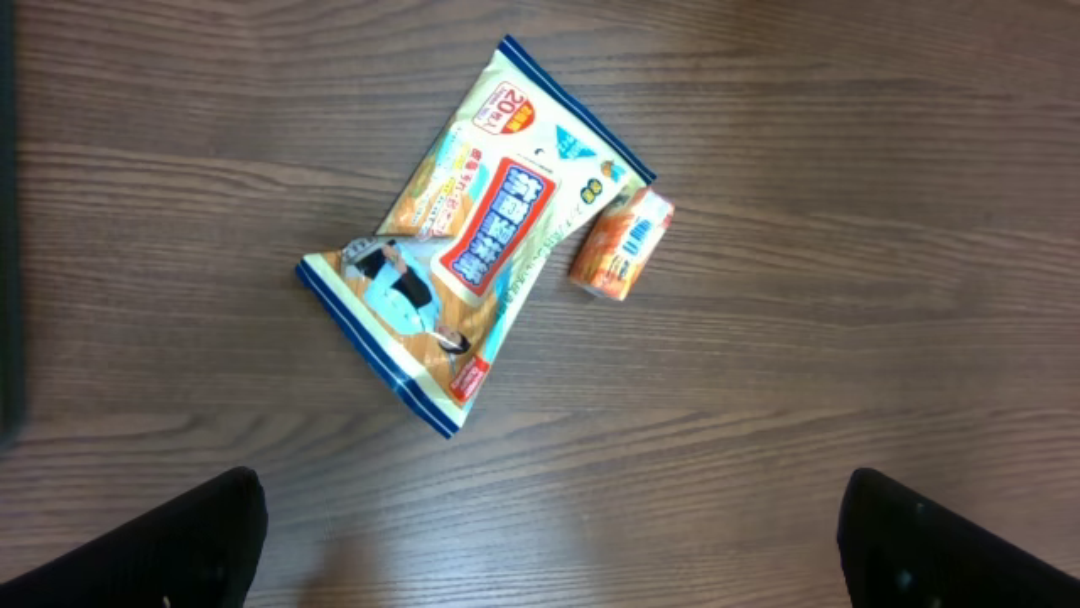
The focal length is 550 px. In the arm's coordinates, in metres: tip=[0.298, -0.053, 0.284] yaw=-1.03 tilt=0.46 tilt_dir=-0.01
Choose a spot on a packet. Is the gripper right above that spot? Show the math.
Packet: at (422, 287)
Where the gripper would land: (438, 336)
Offset right in the image ≈ -0.009 m
Offset up in the image ≈ 0.028 m
Image right, in the arm's axes = (cos(yaw), sin(yaw)) = (cos(-1.03), sin(-1.03)) = (0.515, -0.857)
Image up, in the arm's axes = (-sin(yaw), cos(yaw)) = (0.857, 0.515)
Move = offset right × image right + offset up × image up = -0.009 × (0.515, -0.857) + 0.028 × (0.857, 0.515) = (0.019, 0.022) m
Target = tip + move = (0.298, -0.053) + (0.019, 0.022) = (0.317, -0.031) m
Distance to move = √(0.019² + 0.022²) = 0.029 m
Lined up (within 0.02 m)? 0.029 ≥ 0.02, so no
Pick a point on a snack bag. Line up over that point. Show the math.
Snack bag: at (635, 220)
Where the gripper would land: (438, 336)
Offset right in the image ≈ 0.126 m
Offset up in the image ≈ 0.072 m
Image right, in the arm's axes = (cos(yaw), sin(yaw)) = (cos(-1.03), sin(-1.03)) = (0.515, -0.857)
Image up, in the arm's axes = (-sin(yaw), cos(yaw)) = (0.857, 0.515)
Move = offset right × image right + offset up × image up = 0.126 × (0.515, -0.857) + 0.072 × (0.857, 0.515) = (0.127, -0.071) m
Target = tip + move = (0.298, -0.053) + (0.127, -0.071) = (0.425, -0.124) m
Distance to move = √(0.127² + (-0.071)²) = 0.145 m
Lined up already (within 0.02 m)? 0.145 ≥ 0.02, so no
